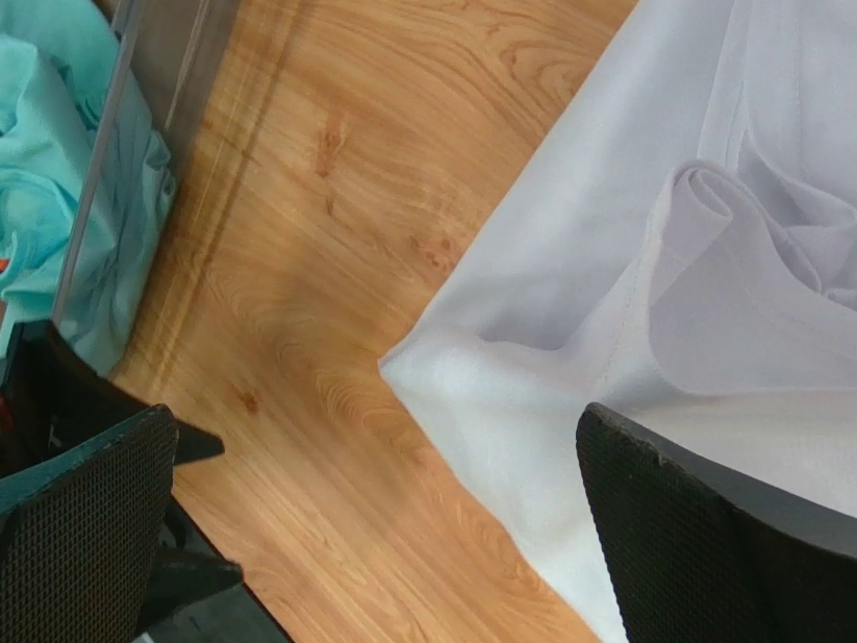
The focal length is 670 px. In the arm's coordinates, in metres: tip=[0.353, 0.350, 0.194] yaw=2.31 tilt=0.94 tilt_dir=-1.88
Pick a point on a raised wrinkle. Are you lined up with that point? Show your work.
Raised wrinkle: pixel (741, 251)
Where the gripper would land if it went straight down: (600, 333)
Gap right in the image ≈ 0.055 m
Gap up in the image ≈ 0.034 m
Image right, in the arm's axes = (cos(yaw), sin(yaw)) = (cos(2.31), sin(2.31)) = (-0.674, 0.739)
Image up, in the arm's axes = (-sin(yaw), cos(yaw)) = (-0.739, -0.674)
Move = gap right × image right + gap up × image up = 0.055 × (-0.674, 0.739) + 0.034 × (-0.739, -0.674) = (-0.062, 0.018) m
Goal = tip + move = (0.353, 0.350) + (-0.062, 0.018) = (0.291, 0.368) m
Length of the move = √((-0.062)² + 0.018²) = 0.065 m
Lined up (within 0.02 m)? 0.065 ≥ 0.02, so no
